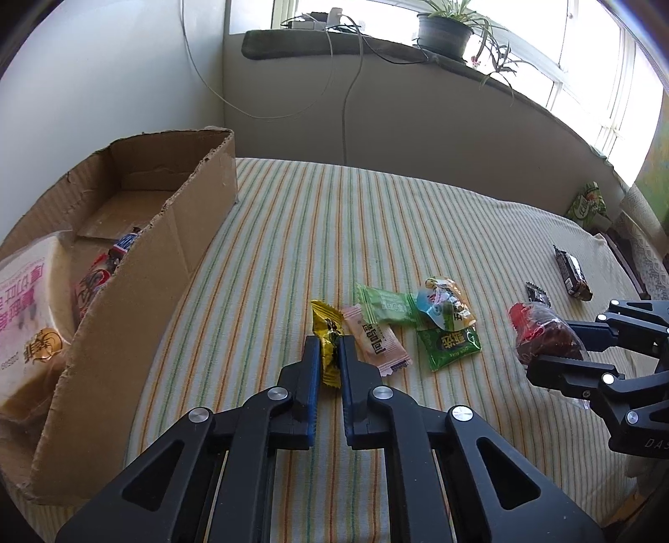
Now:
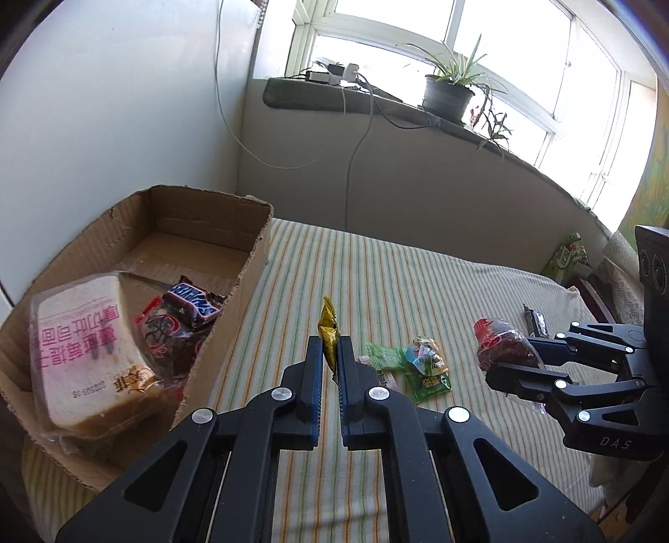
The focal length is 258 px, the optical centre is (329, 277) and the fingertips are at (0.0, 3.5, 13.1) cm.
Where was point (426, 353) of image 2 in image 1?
[445, 300]
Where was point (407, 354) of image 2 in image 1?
[418, 301]
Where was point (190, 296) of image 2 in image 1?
[128, 243]
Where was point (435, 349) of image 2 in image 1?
[456, 294]
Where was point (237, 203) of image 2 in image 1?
[195, 137]
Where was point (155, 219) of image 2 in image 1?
[119, 178]
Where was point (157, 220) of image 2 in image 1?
[121, 178]
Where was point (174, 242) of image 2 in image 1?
[138, 197]
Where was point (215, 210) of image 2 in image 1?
[175, 152]
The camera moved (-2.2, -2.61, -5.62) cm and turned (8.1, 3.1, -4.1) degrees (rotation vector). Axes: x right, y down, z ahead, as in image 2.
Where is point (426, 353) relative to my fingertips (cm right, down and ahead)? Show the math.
Match in image 1: (445, 300)
Lens distortion: too large to triangulate
Depth ~ 19.4 cm
Right of the camera ~ 8.0 cm
Down from the camera ~ 6.2 cm
Offset = (right, down, depth) - fingertips = (8.0, 6.2, 19.4) - (0.0, 3.5, 13.1) = (8.0, 2.7, 6.3) cm
Would the fingertips close on that exact spot? no
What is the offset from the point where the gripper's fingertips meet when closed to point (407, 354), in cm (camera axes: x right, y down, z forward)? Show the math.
Match in image 1: (418, 301)
Lens distortion: too large to triangulate
Depth ~ 20.2 cm
Right of the camera ~ 6.5 cm
Down from the camera ~ 6.4 cm
Offset = (right, down, depth) - fingertips = (6.5, 6.4, 20.2) - (0.0, 3.5, 13.1) = (6.5, 2.9, 7.1) cm
Would the fingertips close on that exact spot? no
